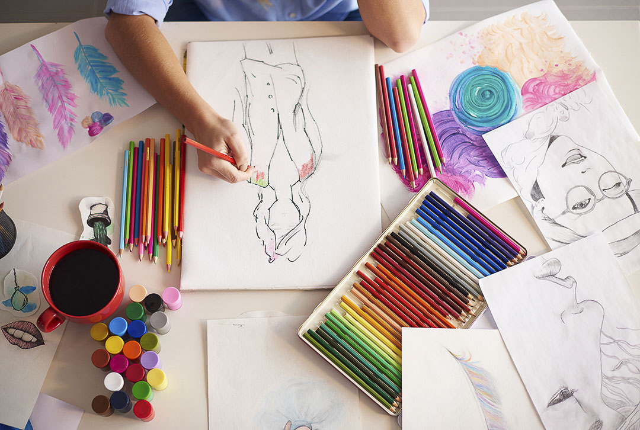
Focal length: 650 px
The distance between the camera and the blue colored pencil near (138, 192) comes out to 104.4cm.
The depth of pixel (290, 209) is 102.9cm.
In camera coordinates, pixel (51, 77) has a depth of 111.4cm.
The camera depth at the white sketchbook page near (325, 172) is 104.8cm.
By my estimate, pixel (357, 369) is 94.0cm from the camera.
